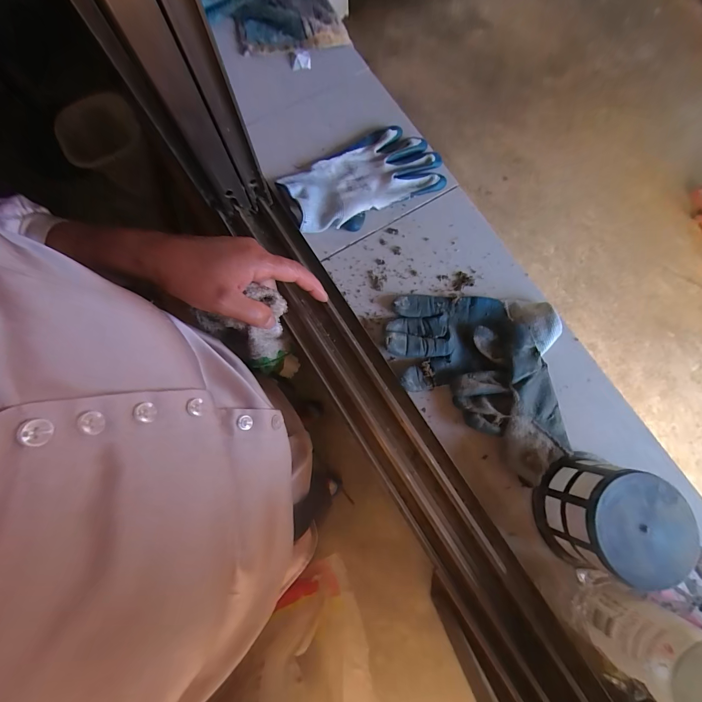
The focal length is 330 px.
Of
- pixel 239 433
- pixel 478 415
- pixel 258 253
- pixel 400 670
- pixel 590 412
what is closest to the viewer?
pixel 239 433

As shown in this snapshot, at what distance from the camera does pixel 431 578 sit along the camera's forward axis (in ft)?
3.783

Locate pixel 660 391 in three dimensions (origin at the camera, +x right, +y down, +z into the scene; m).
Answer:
(1.328, 0.175, 1.426)

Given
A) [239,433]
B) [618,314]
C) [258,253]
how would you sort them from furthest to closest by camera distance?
1. [618,314]
2. [258,253]
3. [239,433]

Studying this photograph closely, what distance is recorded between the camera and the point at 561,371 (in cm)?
38.4

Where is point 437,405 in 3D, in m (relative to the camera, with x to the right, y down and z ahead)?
(0.095, 0.060, 0.365)

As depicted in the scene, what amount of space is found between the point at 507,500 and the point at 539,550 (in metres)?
0.056

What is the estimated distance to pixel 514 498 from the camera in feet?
1.133

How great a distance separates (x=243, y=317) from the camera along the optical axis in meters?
0.287

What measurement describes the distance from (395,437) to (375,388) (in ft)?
0.176

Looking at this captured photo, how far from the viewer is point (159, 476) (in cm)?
17.5

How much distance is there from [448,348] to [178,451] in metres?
0.275

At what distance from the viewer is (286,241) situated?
37.0cm

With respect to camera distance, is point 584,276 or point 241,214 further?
point 584,276

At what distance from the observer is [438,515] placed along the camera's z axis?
12.81 inches

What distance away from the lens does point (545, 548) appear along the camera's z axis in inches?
13.26

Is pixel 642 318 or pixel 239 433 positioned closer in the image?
pixel 239 433

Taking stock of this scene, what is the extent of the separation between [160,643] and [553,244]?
1810mm

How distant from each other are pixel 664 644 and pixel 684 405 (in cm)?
170.0

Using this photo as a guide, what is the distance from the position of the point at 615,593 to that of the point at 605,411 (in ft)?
0.586

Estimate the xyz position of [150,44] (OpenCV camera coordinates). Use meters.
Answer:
(-0.131, -0.201, 0.218)

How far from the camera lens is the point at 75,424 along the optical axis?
15.3cm

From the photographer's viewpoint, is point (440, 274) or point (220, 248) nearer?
point (220, 248)
